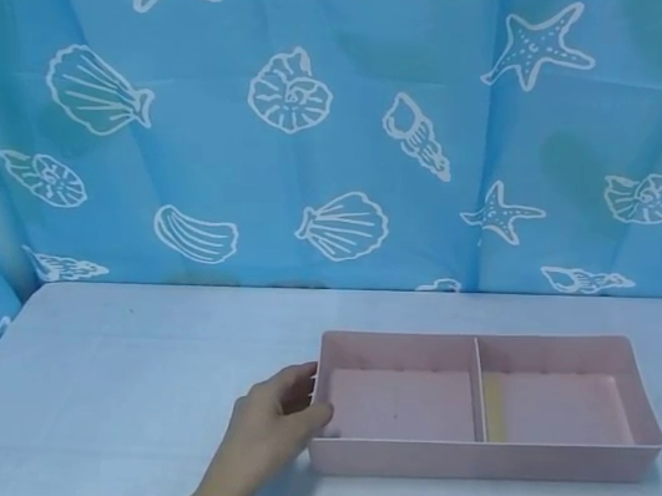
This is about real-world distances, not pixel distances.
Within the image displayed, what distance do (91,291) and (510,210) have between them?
488 mm

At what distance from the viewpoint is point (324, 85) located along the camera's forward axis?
0.542 meters

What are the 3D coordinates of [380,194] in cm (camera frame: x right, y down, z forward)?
(5.1, -6.0, 62.8)

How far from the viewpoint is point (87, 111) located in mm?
574

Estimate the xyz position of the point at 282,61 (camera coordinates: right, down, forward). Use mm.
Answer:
(-43, -178, 524)

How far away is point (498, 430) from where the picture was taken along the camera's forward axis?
0.562 metres

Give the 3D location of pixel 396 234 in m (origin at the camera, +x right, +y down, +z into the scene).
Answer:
(0.071, -0.016, 0.665)

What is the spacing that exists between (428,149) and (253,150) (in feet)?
0.549

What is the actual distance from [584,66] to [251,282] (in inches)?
17.47

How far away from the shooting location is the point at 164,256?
0.718 metres

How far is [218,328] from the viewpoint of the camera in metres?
0.711

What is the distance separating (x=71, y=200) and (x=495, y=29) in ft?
1.532

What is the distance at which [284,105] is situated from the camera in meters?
0.553

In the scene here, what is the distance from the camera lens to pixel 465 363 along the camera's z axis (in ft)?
2.069

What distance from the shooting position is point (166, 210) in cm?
66.2

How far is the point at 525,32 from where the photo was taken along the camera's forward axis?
18.55 inches
